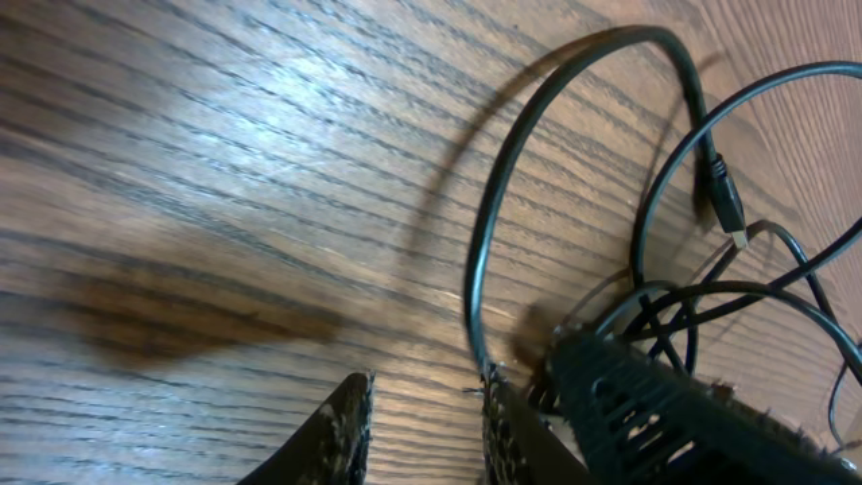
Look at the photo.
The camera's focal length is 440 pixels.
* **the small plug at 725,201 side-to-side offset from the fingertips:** right: 0.126 metres
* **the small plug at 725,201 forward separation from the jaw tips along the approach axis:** 0.104 metres
